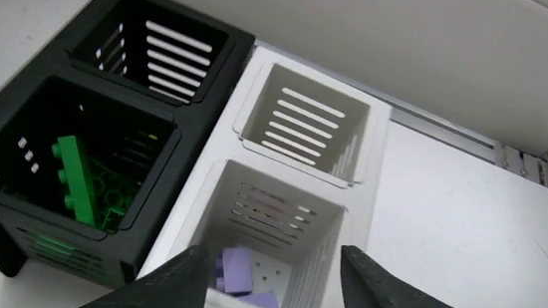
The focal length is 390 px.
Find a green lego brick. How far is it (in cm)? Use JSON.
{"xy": [75, 174], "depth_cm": 23.6}
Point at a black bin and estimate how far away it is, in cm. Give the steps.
Position in the image: (95, 88)
Endpoints: (2, 89), (182, 183)
Span in pixels = sqrt((182 - 2)**2 + (183 - 89)**2) = 203 px
True span ~ 10.8 cm
Distance = focal length * true span / span in pixels = 390 * 10.8 / 203 = 20.7 cm
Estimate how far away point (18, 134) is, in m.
0.207
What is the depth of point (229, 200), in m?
0.259
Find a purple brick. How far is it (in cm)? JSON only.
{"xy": [269, 300], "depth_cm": 26.5}
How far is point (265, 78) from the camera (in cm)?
26.2
